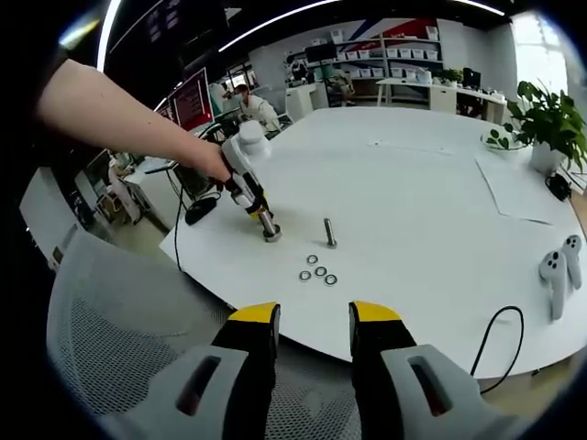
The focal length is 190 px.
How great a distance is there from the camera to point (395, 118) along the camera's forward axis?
0.750 meters

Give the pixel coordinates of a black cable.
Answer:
[523, 332]

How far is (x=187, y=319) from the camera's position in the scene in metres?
0.277

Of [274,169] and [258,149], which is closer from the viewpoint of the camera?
[258,149]

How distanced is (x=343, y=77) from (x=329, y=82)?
541 millimetres

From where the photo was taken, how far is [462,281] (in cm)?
20.9

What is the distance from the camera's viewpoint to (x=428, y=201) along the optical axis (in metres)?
0.343

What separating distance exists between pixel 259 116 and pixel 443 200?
258.6cm

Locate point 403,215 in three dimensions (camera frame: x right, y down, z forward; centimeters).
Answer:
(17.9, -0.5, 33.3)

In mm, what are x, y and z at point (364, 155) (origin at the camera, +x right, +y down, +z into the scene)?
(167, -185, 531)

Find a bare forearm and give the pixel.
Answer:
(119, 119)

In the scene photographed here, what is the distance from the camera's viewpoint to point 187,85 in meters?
0.553

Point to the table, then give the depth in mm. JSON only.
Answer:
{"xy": [431, 192], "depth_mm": 358}

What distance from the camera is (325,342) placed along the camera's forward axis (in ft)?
0.694

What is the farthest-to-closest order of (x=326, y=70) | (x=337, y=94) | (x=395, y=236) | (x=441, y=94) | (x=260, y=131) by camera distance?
(x=337, y=94) > (x=326, y=70) > (x=441, y=94) > (x=395, y=236) > (x=260, y=131)

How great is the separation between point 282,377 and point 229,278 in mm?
200

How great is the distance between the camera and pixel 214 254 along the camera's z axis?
1.239ft

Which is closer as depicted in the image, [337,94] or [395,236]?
[395,236]

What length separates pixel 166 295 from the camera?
1.064ft

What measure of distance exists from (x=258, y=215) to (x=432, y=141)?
60.8 centimetres

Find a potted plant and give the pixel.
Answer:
(541, 119)
